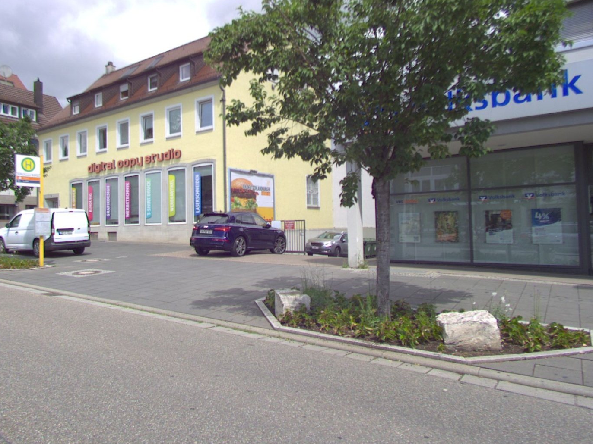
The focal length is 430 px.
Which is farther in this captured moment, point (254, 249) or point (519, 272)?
point (254, 249)

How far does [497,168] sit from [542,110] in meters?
2.90

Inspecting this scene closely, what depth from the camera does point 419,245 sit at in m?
12.9

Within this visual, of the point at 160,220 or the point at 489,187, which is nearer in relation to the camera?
the point at 489,187

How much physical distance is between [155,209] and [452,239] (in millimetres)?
15053

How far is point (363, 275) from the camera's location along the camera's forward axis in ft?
33.6

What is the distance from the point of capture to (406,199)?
121 feet

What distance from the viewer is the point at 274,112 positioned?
7.05 m

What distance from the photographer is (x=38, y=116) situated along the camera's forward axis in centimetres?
3533

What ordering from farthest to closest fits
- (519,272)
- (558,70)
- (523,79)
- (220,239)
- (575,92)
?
(220,239)
(519,272)
(575,92)
(523,79)
(558,70)

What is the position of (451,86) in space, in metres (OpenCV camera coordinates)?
(1.76, -1.51, 5.16)

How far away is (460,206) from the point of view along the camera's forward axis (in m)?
12.3

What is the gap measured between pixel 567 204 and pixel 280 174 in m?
14.5

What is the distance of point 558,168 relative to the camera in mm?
11185

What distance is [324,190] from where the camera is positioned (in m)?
28.0

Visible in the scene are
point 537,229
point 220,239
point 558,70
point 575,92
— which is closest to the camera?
point 558,70

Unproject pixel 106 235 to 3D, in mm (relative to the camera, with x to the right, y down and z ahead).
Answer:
(-10997, 755, 23899)

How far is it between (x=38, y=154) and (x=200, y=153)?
7.98 m

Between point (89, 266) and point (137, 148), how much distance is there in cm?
1161

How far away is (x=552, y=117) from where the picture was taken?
360 inches

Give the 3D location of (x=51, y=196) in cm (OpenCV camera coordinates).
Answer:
(-1637, -164, 2698)

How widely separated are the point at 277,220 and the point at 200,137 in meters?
5.94

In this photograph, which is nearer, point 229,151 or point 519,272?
point 519,272
